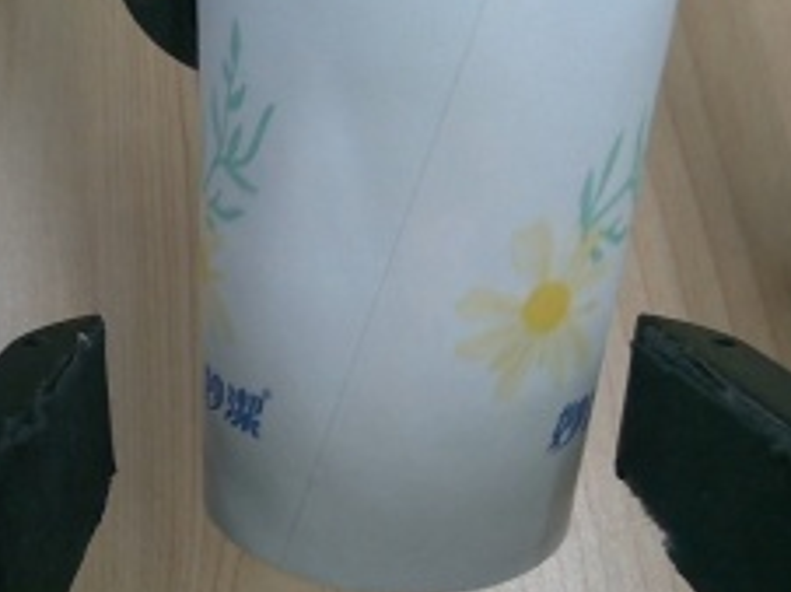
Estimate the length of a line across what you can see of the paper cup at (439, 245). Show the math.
Real size: about 5.1 cm
Edge pixels: (204, 245), (624, 245)
Size in the image = 624 - 204 = 420 px
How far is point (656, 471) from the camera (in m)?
0.091
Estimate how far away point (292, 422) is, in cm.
9.4
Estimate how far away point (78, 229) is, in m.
0.198
